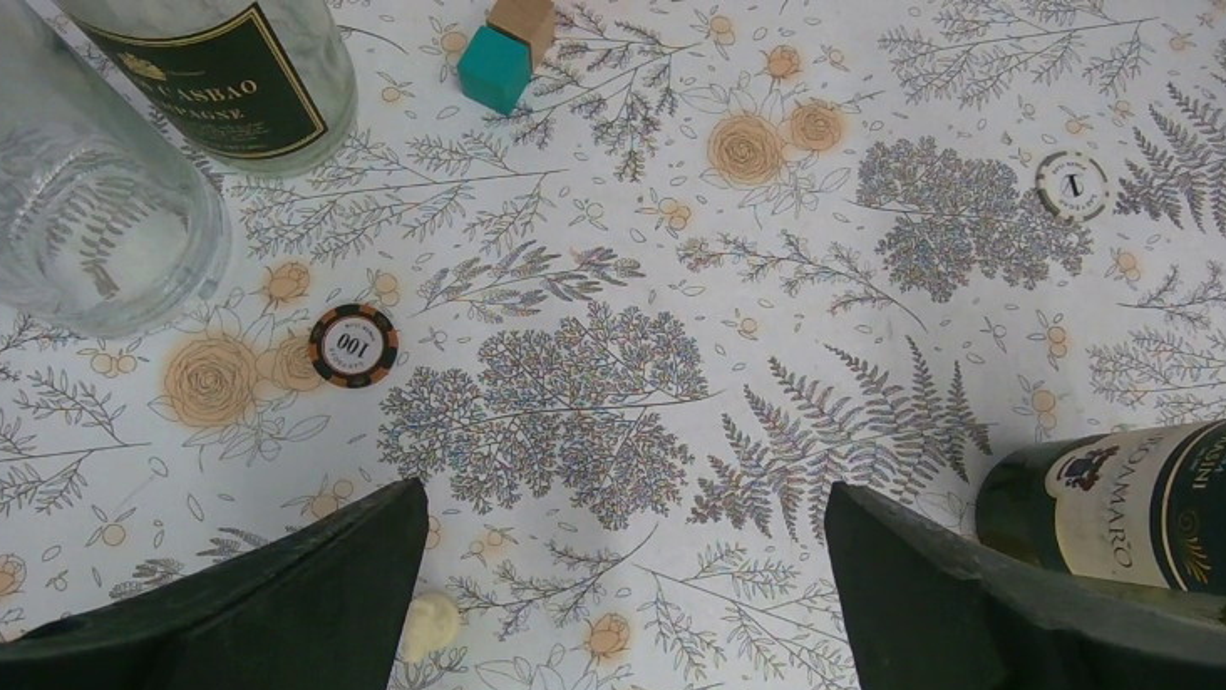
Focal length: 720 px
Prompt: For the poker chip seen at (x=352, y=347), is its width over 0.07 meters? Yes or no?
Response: No

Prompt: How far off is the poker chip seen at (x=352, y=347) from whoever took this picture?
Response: 0.329 meters, roughly.

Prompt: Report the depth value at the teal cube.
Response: Approximately 0.334 meters.

